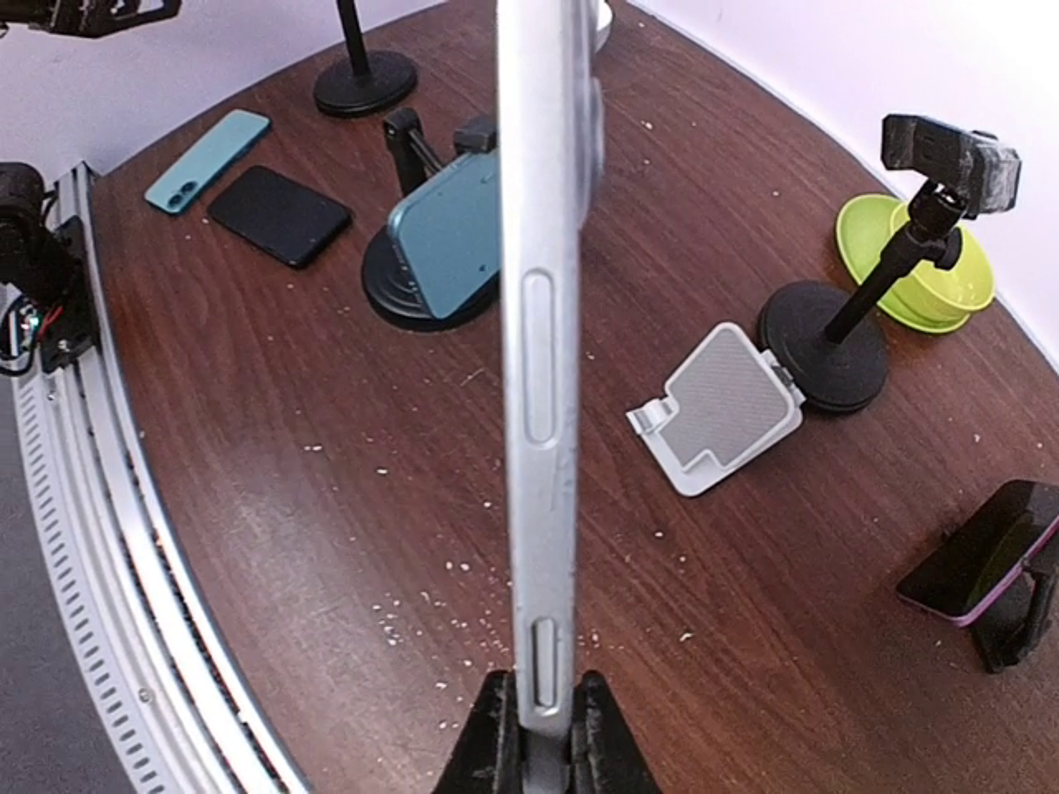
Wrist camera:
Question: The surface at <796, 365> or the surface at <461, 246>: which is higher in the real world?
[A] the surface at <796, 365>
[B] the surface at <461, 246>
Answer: B

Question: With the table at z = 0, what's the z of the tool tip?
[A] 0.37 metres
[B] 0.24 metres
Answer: B

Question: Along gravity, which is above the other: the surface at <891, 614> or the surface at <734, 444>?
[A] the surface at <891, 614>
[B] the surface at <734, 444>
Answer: B

